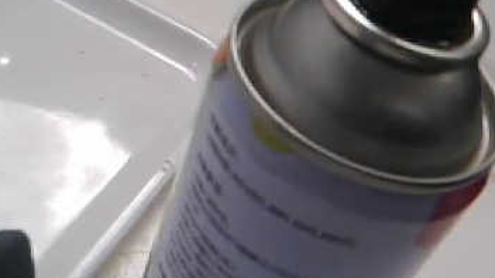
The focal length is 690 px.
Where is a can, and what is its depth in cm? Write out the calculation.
Position in the image: (313, 251)
Endpoints: (194, 130), (432, 249)
Apparent size = √((432 − 194)² + (249 − 130)²) = 266 px
True size ≈ 5.1 cm
Depth = focal length × true size ÷ apparent size = 690 × 5.1 ÷ 266 = 13.2 cm
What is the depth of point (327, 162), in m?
0.113
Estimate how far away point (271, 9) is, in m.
0.135
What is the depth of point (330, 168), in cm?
11.4
